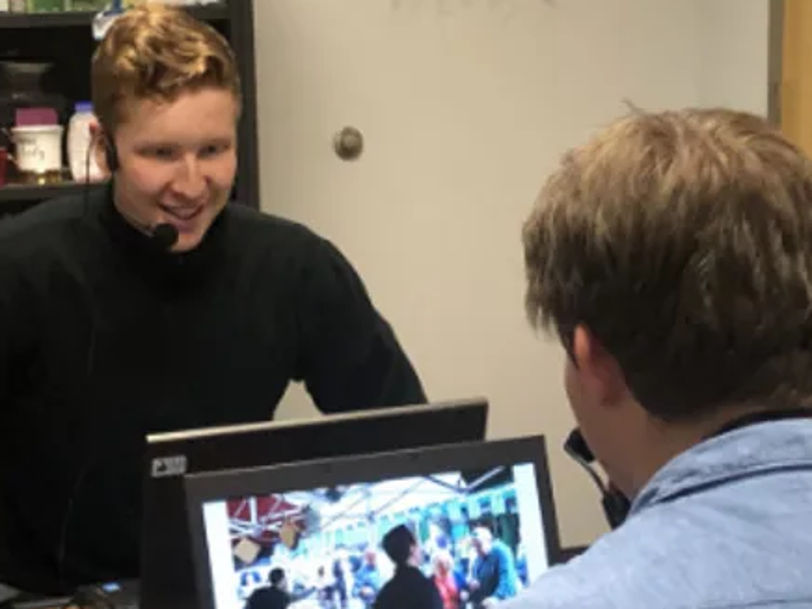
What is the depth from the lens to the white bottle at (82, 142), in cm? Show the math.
Opposite edges: (76, 102), (89, 182)
True size parallel to the image plane ≈ 15.6 cm
Apparent size = √((89 − 76)² + (182 − 102)²) = 81 px
Focal length ≈ 1680 px
Distance = focal length × true size / apparent size = 1680 × 15.6 / 81 = 323.6 cm
